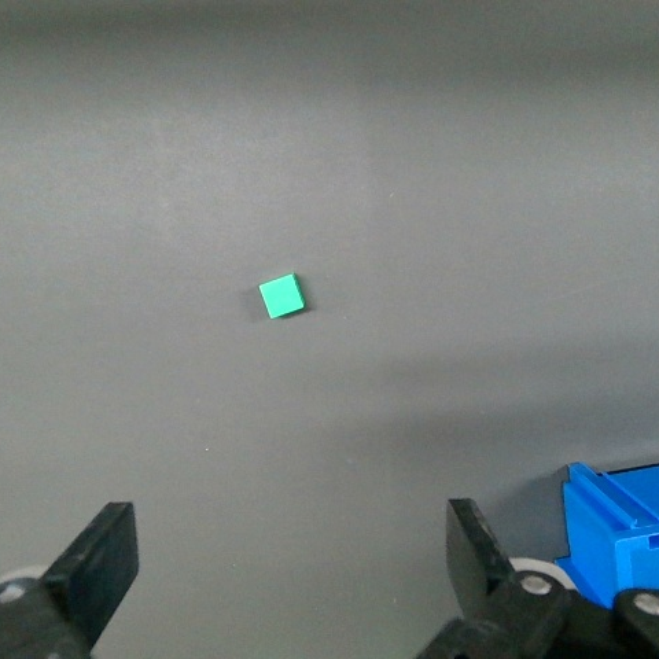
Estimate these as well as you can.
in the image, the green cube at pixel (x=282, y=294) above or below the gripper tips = Above.
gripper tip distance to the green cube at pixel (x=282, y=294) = 38 centimetres.
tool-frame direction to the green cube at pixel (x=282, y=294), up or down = Up.
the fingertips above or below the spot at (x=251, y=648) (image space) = Above.
